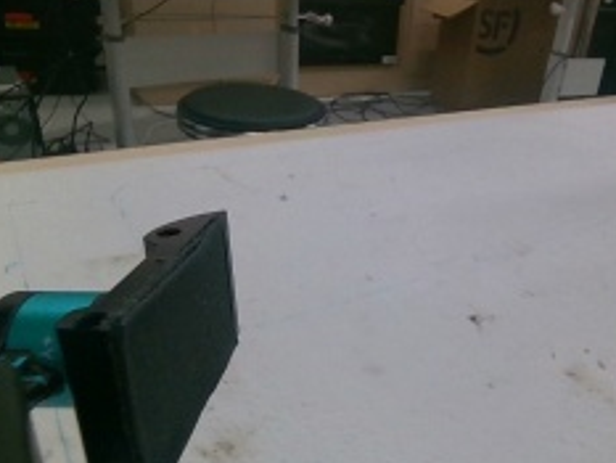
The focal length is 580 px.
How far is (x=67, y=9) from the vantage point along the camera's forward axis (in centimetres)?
245.7

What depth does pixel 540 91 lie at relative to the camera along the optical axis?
8.684ft

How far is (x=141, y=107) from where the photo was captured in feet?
7.990

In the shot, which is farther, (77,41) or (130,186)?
(77,41)

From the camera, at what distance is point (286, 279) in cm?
28.9

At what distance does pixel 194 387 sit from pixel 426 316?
190mm

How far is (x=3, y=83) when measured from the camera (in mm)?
1622

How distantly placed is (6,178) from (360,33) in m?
2.720

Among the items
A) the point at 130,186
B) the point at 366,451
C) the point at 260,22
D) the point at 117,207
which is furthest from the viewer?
the point at 260,22

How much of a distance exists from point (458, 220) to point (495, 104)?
256.3cm

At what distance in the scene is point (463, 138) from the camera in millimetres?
486

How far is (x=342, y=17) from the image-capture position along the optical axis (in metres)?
2.811

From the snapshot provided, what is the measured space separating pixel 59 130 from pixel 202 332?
95.86 inches

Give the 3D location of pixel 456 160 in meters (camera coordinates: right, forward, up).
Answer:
(0.117, 0.440, 0.056)

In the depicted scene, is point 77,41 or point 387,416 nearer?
point 387,416

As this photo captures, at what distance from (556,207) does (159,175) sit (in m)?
0.266

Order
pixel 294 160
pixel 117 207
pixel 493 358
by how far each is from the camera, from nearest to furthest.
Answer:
pixel 493 358, pixel 117 207, pixel 294 160

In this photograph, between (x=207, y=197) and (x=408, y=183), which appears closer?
(x=207, y=197)

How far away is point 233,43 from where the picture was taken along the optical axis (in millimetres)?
1994

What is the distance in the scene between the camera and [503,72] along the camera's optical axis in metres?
2.629

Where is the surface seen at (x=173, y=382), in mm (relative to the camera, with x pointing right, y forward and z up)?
(-18, 82, -21)

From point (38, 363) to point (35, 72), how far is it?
112.02 inches

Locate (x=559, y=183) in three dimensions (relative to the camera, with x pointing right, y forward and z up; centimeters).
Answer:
(18.9, 40.9, 3.6)
